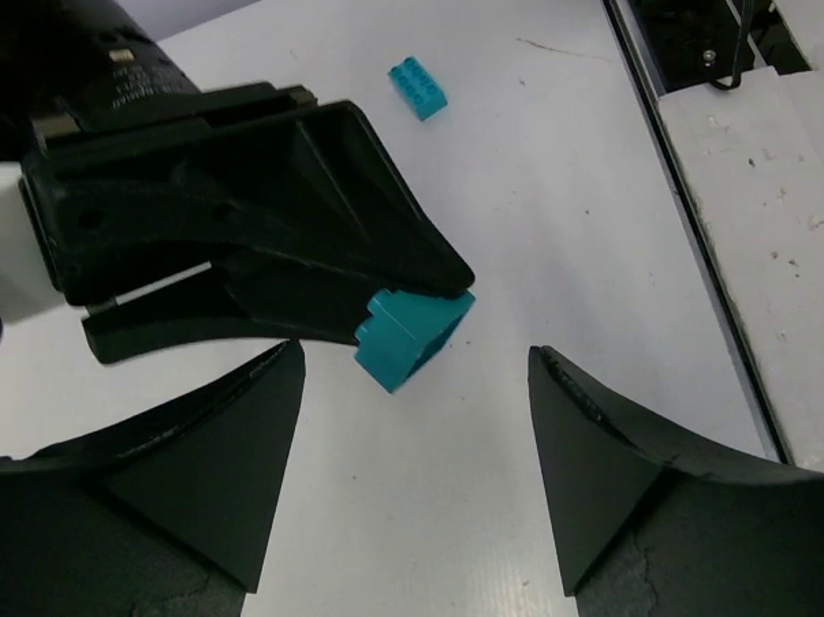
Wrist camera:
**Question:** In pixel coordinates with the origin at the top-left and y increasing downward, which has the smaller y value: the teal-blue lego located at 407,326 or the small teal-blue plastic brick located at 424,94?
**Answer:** the small teal-blue plastic brick

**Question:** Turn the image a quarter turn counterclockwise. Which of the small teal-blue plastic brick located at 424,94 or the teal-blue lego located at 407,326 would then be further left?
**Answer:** the small teal-blue plastic brick

